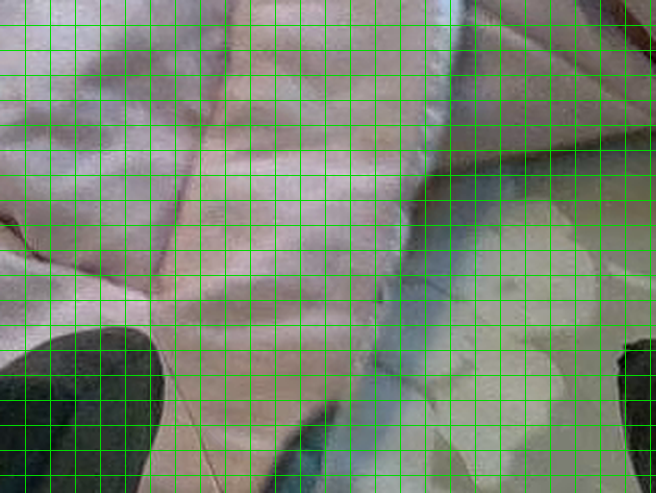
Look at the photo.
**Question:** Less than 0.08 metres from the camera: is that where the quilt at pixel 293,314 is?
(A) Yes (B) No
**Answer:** (B)

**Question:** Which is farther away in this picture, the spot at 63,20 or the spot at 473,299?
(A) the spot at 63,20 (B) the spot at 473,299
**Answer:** (B)

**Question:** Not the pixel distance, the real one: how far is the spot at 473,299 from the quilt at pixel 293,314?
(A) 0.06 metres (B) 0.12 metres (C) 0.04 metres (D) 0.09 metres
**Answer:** (A)

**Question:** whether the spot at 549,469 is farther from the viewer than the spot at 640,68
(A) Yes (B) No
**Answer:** (B)

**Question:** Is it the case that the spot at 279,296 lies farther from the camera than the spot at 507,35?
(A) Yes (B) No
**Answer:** (B)

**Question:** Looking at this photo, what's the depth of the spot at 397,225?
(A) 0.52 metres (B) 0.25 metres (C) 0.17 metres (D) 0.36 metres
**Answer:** (C)

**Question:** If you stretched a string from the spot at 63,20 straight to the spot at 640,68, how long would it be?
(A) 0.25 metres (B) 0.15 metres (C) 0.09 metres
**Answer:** (B)

